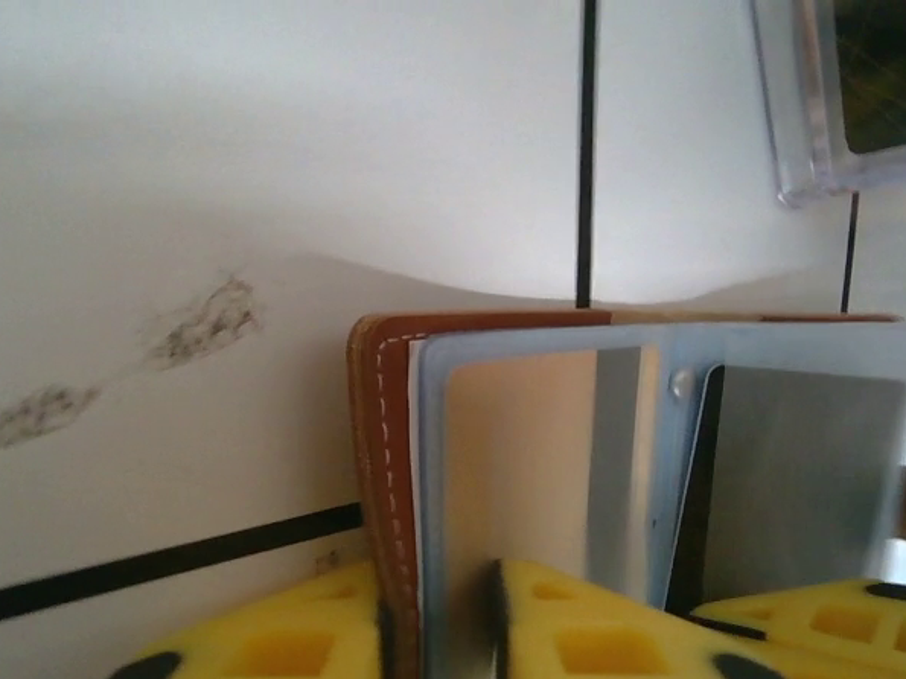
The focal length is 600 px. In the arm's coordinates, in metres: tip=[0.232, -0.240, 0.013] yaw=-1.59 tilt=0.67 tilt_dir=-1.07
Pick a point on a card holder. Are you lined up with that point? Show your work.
Card holder: at (381, 457)
Going straight down, the gripper lands at: (446, 588)
Error right in the picture: about -0.016 m
Error up in the picture: about 0.027 m
Picture right, in the arm's axes = (cos(yaw), sin(yaw)) = (cos(-1.59), sin(-1.59)) = (-0.019, -1.000)
Picture up, in the arm's axes = (-sin(yaw), cos(yaw)) = (1.000, -0.019)
Move = error right * picture right + error up * picture up = -0.016 * (-0.019, -1.000) + 0.027 * (1.000, -0.019) = (0.027, 0.015) m
New position = tip + move = (0.232, -0.240) + (0.027, 0.015) = (0.259, -0.225) m
Distance to move = sqrt(0.027^2 + 0.015^2) = 0.031 m
Lined up (within 0.02 m)? 0.031 >= 0.02, so no
